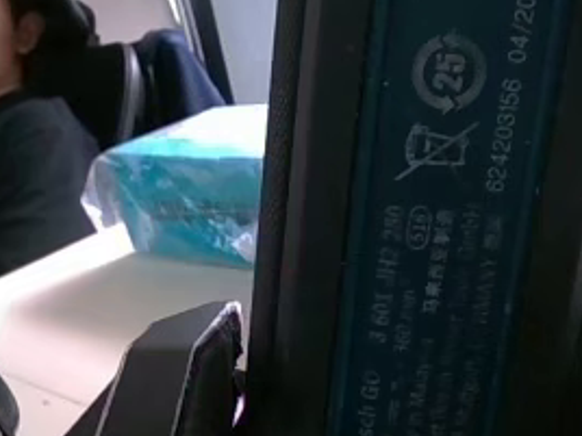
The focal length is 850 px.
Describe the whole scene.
A dark blue and black object with printed markings fills the right side of the view, very close to the camera. Behind it, a teal and white package in clear plastic sits on a white surface, with a black gripper part at the bottom. A person in dark clothing is partly visible at the left edge.

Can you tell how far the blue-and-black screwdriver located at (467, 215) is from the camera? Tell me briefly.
The depth is 67mm.

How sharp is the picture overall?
Somewhat blurry and grainy

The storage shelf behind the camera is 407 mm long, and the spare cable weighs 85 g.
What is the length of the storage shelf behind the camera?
The storage shelf behind the camera is 407 mm long.

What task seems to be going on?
Handling or picking up an object

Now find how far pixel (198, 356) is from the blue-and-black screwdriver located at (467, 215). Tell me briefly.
I'd say 27mm.

